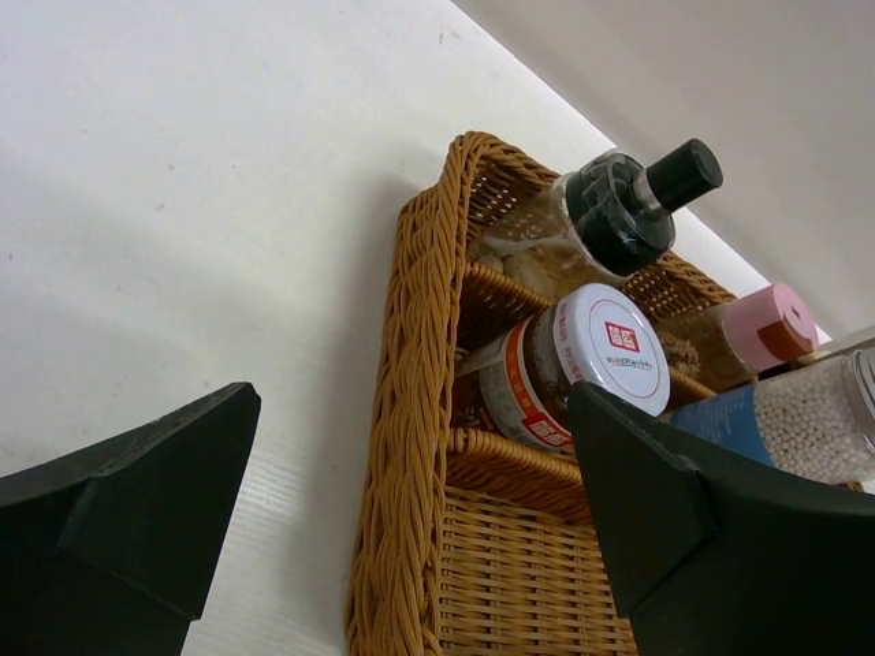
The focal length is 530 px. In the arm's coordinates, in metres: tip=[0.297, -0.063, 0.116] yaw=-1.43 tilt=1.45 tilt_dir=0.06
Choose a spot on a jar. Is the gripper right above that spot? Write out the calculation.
Jar: at (512, 386)
Where the gripper would land: (275, 480)
Gap right in the picture ≈ 0.074 m
Gap up in the picture ≈ 0.036 m
Picture right, in the arm's axes = (cos(yaw), sin(yaw)) = (cos(-1.43), sin(-1.43)) = (0.140, -0.990)
Picture up, in the arm's axes = (-sin(yaw), cos(yaw)) = (0.990, 0.140)
Move = gap right × picture right + gap up × picture up = 0.074 × (0.140, -0.990) + 0.036 × (0.990, 0.140) = (0.046, -0.068) m
Goal = tip + move = (0.297, -0.063) + (0.046, -0.068) = (0.343, -0.131) m
Length of the move = √(0.046² + (-0.068)²) = 0.082 m
Lined up (within 0.02 m)? 0.082 ≥ 0.02, so no
